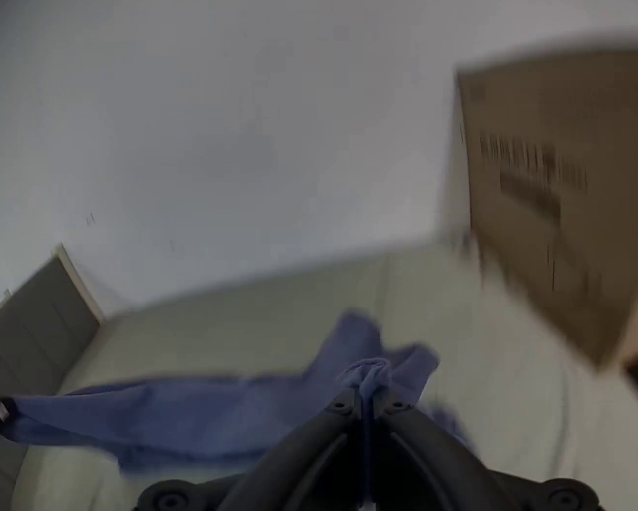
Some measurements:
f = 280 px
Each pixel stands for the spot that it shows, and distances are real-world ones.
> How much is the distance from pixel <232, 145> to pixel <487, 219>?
Roughly 71 centimeters.
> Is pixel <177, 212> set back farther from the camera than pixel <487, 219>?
Yep.
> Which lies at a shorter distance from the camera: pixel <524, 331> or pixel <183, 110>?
Pixel <524, 331>.
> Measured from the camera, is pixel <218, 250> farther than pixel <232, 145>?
Yep.
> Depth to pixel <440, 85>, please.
Roughly 60 centimeters.
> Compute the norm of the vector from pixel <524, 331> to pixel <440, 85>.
Roughly 63 centimeters.
